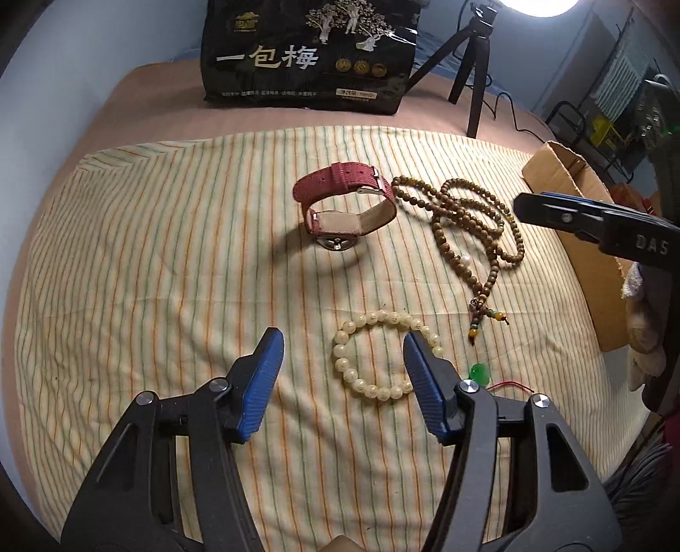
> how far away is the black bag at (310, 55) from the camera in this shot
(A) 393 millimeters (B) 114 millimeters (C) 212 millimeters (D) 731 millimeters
C
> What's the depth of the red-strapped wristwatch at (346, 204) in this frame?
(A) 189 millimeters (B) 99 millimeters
A
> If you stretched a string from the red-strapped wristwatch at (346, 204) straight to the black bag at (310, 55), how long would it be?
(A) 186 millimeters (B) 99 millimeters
A
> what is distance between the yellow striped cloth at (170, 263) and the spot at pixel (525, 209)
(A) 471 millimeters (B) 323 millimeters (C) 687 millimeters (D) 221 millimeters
D
